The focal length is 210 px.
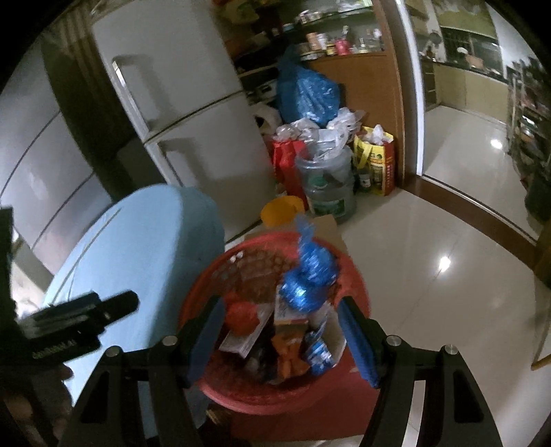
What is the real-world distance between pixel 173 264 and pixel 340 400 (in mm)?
314

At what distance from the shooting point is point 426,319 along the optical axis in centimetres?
60.7

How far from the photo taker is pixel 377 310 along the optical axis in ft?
2.320

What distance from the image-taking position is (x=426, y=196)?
0.998 meters

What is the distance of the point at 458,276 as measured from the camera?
0.653 meters

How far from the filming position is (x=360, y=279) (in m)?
0.232

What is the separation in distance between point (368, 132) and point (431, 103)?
224.6cm

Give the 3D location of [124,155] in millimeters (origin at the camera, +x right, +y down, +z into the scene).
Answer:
(-1057, -594, 1092)

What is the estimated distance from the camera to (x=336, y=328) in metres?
0.242

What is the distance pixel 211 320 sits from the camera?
0.093 metres

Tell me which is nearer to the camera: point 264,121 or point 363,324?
point 363,324

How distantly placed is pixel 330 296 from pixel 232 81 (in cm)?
95.4

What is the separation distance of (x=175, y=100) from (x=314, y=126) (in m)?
0.726

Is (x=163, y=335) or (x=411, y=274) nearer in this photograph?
(x=163, y=335)

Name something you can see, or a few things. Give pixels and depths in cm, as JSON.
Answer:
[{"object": "knotted blue bag", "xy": [308, 278], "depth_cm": 26.5}, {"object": "red basket", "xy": [354, 285], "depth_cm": 23.1}]

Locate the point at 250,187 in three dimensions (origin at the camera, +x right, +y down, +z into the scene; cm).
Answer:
(-14.6, -28.1, 108.7)

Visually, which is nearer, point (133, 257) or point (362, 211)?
point (133, 257)

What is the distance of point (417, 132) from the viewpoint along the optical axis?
0.917 m
